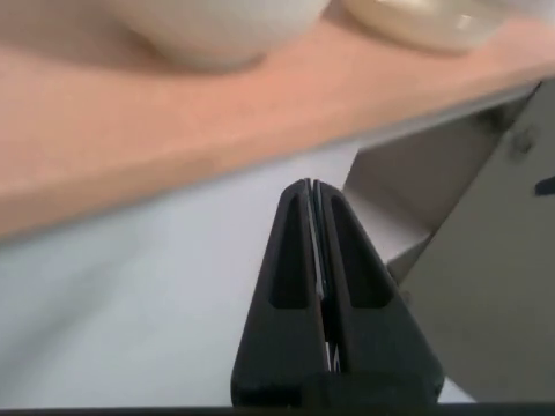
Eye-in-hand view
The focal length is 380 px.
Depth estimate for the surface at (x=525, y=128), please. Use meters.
0.587
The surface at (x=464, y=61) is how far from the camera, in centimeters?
37.0
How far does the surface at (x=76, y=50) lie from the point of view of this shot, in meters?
0.212
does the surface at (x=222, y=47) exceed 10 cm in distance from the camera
yes
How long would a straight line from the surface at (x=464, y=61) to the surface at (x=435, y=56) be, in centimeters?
3.5
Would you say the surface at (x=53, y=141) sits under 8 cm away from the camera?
no
